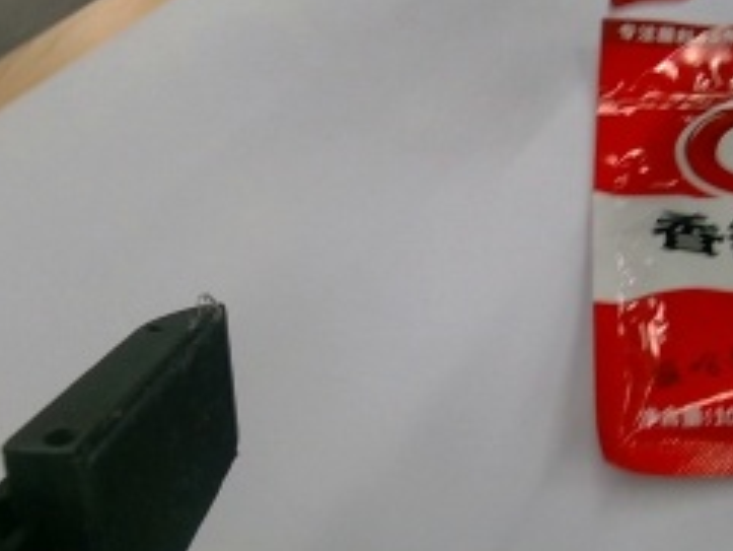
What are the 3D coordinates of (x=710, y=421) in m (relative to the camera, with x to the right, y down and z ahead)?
(0.101, 0.043, 0.182)

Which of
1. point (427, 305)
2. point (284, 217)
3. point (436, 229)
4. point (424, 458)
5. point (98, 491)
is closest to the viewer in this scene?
point (98, 491)

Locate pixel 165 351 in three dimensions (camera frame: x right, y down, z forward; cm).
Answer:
(-2.4, 0.9, 8.3)

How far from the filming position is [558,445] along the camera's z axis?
0.206 m

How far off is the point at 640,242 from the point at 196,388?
0.199m

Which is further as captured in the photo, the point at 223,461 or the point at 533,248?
the point at 533,248

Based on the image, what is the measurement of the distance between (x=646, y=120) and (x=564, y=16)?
0.093 metres

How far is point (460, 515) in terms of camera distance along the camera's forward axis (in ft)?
0.654

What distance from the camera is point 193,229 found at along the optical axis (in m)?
0.298

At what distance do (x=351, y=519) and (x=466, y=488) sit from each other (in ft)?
0.123

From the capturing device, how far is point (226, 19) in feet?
1.307

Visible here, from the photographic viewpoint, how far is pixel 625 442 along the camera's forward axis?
7.32 inches

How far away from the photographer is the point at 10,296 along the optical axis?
29.4cm

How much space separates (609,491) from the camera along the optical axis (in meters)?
0.194

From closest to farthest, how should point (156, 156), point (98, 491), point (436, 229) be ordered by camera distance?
1. point (98, 491)
2. point (436, 229)
3. point (156, 156)

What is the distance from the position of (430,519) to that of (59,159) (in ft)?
0.858

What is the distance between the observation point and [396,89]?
0.332 metres

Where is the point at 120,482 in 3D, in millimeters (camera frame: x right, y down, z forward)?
(-25, 21, 69)

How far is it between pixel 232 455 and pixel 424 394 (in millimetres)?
138

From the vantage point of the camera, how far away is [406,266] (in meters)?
0.263

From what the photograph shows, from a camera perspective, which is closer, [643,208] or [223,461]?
[223,461]

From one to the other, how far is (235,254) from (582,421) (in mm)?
157
